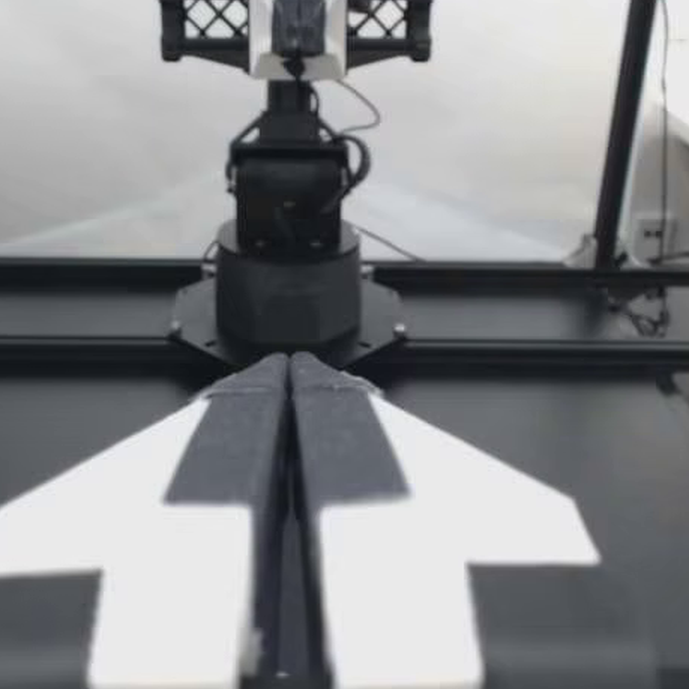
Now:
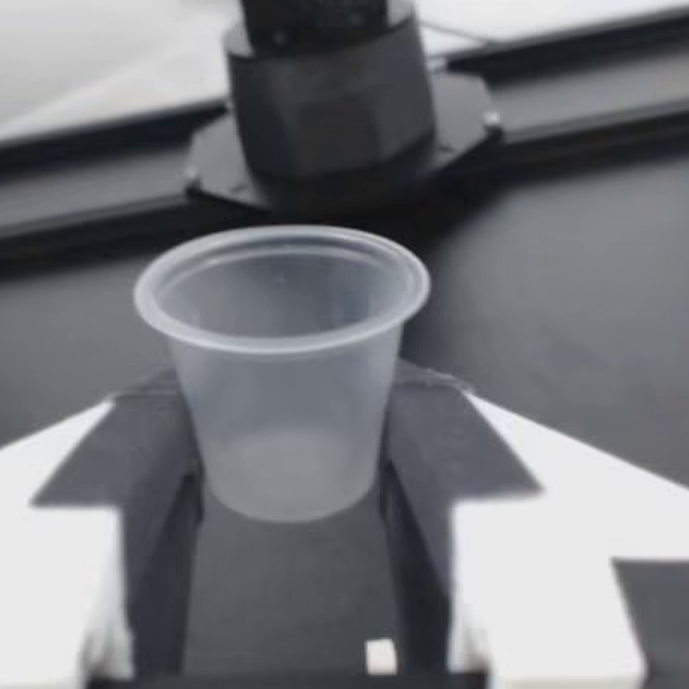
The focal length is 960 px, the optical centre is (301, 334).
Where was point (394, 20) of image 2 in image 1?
[344, 248]
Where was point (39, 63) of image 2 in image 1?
[51, 197]
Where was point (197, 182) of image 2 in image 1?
[178, 332]
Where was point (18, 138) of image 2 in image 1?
[29, 259]
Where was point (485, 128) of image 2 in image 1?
[394, 334]
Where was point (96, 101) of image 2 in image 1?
[91, 236]
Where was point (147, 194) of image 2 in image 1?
[133, 329]
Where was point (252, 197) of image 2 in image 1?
[219, 352]
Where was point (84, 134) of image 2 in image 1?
[84, 267]
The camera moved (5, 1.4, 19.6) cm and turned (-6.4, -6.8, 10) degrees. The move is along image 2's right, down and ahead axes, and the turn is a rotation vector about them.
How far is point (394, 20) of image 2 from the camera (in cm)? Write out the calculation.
In image 1: (344, 248)
Lens distortion: small
With the camera's turn undone = (344, 248) rotated by (6.4, 6.8, -10) degrees = (435, 121)
Disparity in y = 121 - 20 = 101 px
Pixels from centre = 121 - 334 = -213 px
Depth = (focal length * move down - pixels from centre * move ahead) / disparity = (960 * 1.4 - (-213) * 19.6) / 101 = (1344 - (-4174.8)) / 101 = 5518.8 / 101 = 54.6 cm
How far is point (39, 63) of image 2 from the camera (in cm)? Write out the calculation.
In image 1: (51, 197)
Lens distortion: small
With the camera's turn undone = (51, 197) rotated by (6.4, 6.8, -10) degrees = (136, 127)
Disparity in x = 136 - 39 = 97 px
Pixels from centre = 136 - 301 = -165 px
Depth = (focal length * move right - pixels from centre * move ahead) / disparity = (960 * 5 - (-165) * 19.6) / 97 = (4800 - (-3234)) / 97 = 8034 / 97 = 82.8 cm
